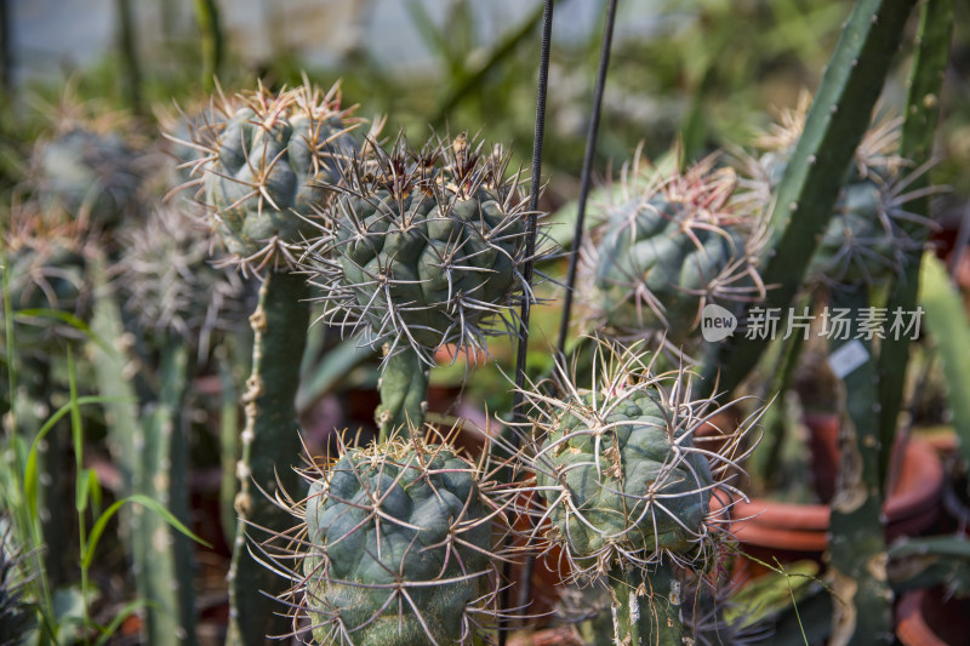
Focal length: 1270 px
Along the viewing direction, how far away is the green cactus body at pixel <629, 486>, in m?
approx. 0.431 meters
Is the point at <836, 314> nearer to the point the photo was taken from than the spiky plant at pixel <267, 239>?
no
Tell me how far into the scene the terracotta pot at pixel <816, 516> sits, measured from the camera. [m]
approx. 0.752 meters
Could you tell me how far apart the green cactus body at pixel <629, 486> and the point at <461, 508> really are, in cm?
approx. 5.8 centimeters
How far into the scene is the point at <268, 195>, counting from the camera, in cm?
approx. 48.9 centimeters
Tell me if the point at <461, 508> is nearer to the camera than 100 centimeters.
yes
